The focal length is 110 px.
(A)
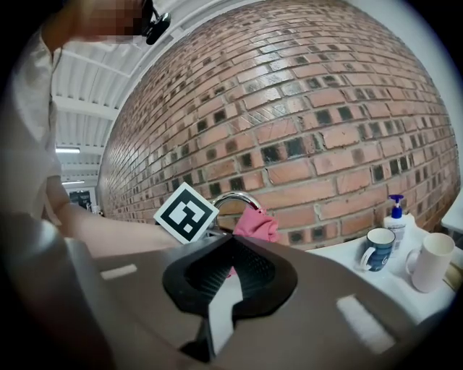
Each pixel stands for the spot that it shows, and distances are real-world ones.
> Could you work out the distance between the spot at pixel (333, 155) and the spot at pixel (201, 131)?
About 42.1 centimetres, straight-line.
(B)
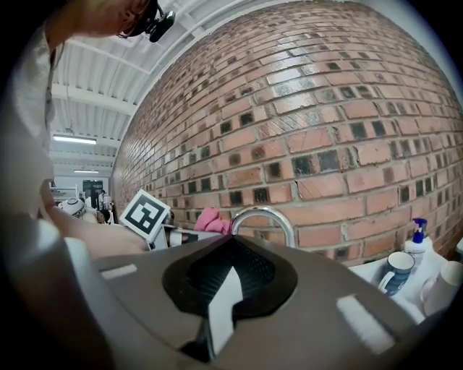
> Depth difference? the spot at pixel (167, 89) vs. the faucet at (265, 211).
Estimated 43.0 centimetres.
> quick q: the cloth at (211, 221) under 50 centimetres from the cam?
yes
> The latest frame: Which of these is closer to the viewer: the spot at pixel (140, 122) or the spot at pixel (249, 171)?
The nearer one is the spot at pixel (249, 171).
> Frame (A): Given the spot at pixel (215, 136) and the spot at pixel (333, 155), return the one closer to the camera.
the spot at pixel (333, 155)
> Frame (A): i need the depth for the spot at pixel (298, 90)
It's 23.4 centimetres away.
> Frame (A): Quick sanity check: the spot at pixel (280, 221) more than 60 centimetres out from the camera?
no
